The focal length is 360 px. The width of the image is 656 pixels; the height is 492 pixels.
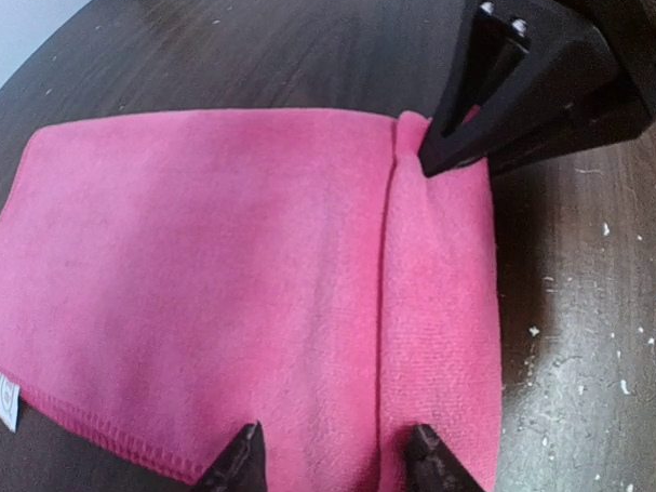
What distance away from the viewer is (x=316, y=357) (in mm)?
108

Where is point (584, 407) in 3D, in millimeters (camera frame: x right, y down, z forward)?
(91, 57, 99)

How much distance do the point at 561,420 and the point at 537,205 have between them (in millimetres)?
88

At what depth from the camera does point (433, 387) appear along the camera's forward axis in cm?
9.6

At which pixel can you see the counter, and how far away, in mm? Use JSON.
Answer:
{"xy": [250, 39], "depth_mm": 223}

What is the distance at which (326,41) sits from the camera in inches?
8.23

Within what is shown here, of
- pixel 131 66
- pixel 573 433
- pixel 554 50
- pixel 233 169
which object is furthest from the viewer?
pixel 131 66

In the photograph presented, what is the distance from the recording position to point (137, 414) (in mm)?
107

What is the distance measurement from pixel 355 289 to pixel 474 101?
80 millimetres

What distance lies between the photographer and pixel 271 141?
0.154 metres

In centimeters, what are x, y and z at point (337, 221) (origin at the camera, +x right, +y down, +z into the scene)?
(0.3, -0.9, 12.9)

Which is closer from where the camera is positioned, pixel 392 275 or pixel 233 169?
pixel 392 275

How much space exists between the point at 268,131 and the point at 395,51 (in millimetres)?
102

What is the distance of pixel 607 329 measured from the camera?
11.0 cm

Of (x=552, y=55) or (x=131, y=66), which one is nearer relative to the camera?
(x=552, y=55)

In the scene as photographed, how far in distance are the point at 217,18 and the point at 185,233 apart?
213mm

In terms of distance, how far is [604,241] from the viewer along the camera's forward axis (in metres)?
0.126

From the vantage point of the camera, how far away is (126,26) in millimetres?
282
